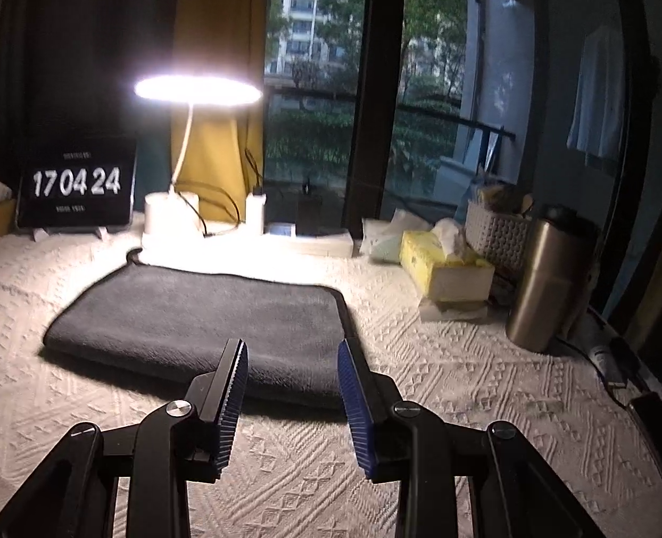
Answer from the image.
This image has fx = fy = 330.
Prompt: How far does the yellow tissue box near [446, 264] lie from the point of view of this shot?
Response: It's about 37.6 cm away.

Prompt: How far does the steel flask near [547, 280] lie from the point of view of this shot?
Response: It's about 31.1 cm away.

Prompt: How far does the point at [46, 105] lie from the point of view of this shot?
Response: It's about 41.8 cm away.

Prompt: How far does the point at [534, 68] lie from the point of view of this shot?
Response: It's about 161.4 cm away.

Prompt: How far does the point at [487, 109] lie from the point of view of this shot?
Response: It's about 226.3 cm away.

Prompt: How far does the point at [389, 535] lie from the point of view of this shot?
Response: It's about 15.3 cm away.

